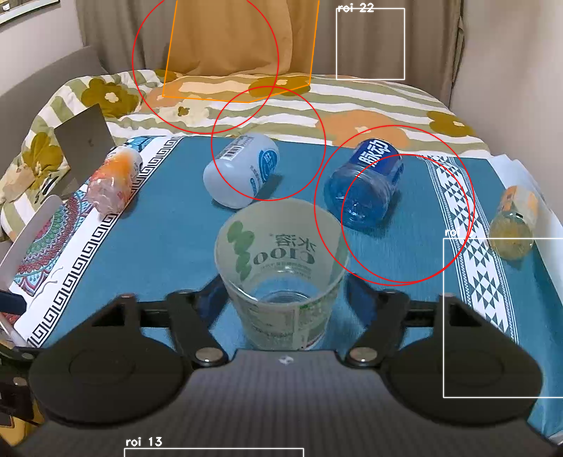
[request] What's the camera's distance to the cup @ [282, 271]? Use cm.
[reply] 15.2
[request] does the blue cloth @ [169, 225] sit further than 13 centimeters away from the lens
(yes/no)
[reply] Yes
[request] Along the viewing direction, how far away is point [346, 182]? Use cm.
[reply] 23.2
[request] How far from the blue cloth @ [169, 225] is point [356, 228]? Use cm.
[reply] 19.9
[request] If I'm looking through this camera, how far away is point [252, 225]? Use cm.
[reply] 12.7
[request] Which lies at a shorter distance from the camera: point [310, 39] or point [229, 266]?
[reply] point [229, 266]
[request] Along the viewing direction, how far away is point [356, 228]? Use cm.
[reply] 25.6
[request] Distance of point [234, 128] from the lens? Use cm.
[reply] 80.4
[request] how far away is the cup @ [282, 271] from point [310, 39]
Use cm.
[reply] 137.0
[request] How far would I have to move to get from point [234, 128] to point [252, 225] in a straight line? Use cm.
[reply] 74.9
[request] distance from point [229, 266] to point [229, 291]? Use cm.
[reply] 1.6
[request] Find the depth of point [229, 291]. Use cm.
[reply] 10.5
